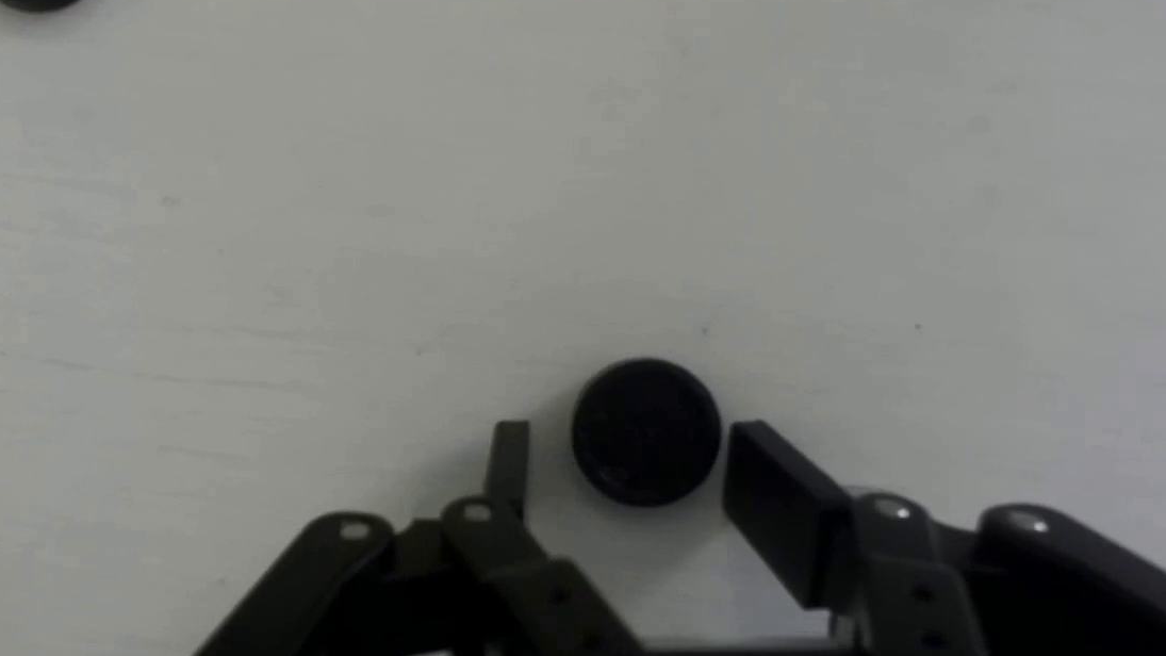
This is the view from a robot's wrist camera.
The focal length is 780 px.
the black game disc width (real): 1.2 inches
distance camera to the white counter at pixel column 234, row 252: 6.6 inches
